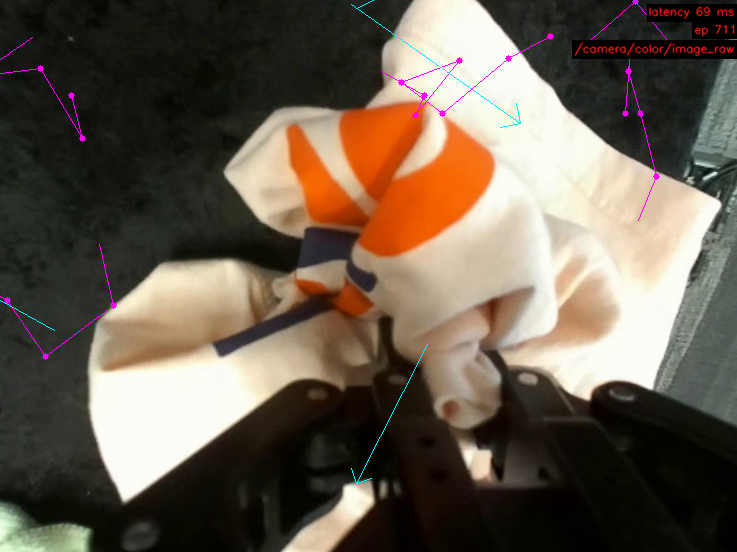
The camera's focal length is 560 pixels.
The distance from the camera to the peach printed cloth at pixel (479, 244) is 13.7 centimeters.
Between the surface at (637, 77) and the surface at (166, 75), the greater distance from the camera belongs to the surface at (637, 77).
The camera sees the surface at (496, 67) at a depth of 18.0 centimeters.
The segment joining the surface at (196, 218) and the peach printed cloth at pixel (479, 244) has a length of 10.3 centimeters.
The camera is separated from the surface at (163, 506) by 8.5 centimeters.
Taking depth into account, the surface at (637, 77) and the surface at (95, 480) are 25.4 centimeters apart.
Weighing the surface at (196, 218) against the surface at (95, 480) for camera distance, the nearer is the surface at (196, 218).
